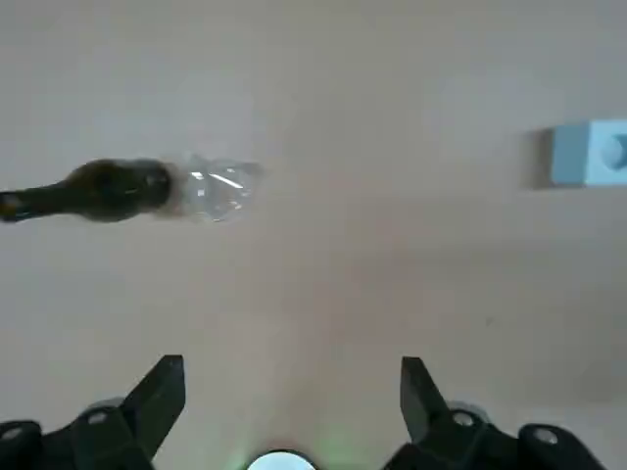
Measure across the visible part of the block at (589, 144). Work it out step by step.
Real span ≈ 8.9 cm
Endpoints: (589, 121), (589, 185)
Span in the image = 185 - 121 = 64 px
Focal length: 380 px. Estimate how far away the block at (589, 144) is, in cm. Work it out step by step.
Distance = focal length * real span / span in the image = 380 * 8.9 / 64 = 52.8 cm
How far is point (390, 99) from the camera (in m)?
0.596
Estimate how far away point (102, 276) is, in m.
0.657
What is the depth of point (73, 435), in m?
0.092
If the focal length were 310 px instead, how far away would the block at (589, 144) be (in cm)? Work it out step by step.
Distance = focal length * real span / span in the image = 310 * 8.9 / 64 = 43.1 cm
